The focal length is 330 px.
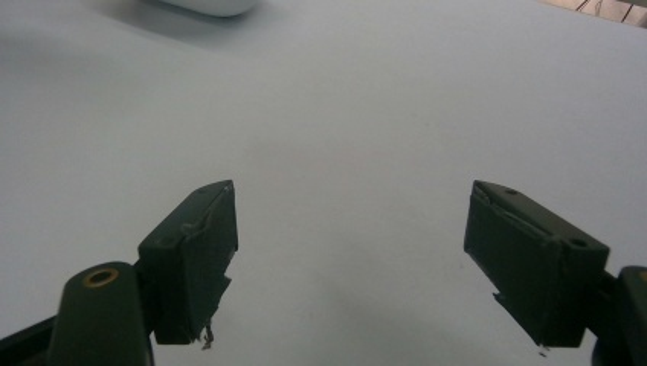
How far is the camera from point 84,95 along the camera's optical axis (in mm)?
207

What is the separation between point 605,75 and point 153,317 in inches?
13.56

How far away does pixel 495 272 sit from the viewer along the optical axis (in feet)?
0.282

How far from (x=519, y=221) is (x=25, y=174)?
0.219m

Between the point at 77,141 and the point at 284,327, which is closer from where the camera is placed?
the point at 284,327

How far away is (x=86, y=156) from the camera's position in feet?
0.586

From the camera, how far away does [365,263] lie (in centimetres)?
15.4

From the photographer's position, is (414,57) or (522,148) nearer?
(522,148)

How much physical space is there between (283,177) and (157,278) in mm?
115

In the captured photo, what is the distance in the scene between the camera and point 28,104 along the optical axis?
0.651ft

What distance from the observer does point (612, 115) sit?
9.14 inches

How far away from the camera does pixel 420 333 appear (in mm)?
137

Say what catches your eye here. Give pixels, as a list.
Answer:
- white dish [205,5]

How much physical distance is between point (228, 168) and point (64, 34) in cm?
18.4

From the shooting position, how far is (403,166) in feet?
0.625

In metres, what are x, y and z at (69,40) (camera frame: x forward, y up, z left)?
(0.240, 0.104, 0.185)

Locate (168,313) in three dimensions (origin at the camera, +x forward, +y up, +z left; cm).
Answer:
(6.9, -2.8, 3.2)

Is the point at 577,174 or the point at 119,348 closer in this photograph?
the point at 119,348
